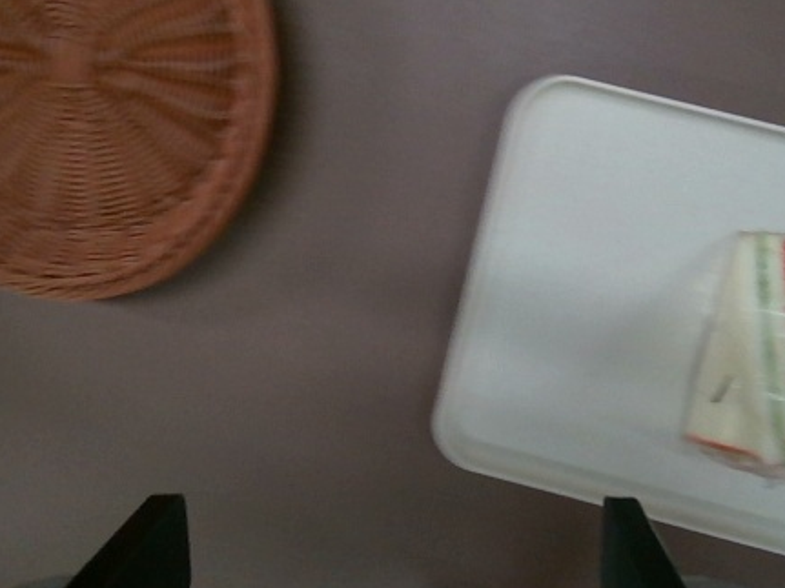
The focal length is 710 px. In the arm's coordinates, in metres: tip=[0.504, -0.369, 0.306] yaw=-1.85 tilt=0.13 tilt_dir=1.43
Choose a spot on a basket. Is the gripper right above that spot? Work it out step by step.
Basket: at (73, 60)
Spot straight below the gripper: (491, 274)
Error right in the image ≈ -0.267 m
Error up in the image ≈ 0.139 m
Image right, in the arm's axes = (cos(yaw), sin(yaw)) = (cos(-1.85), sin(-1.85)) = (-0.276, -0.961)
Image up, in the arm's axes = (-sin(yaw), cos(yaw)) = (0.961, -0.276)
Move = error right × image right + error up × image up = -0.267 × (-0.276, -0.961) + 0.139 × (0.961, -0.276) = (0.207, 0.218) m
New position = tip + move = (0.504, -0.369) + (0.207, 0.218) = (0.711, -0.151) m
Distance to move = √(0.207² + 0.218²) = 0.301 m
Lined up (within 0.02 m)? 0.301 ≥ 0.02, so no
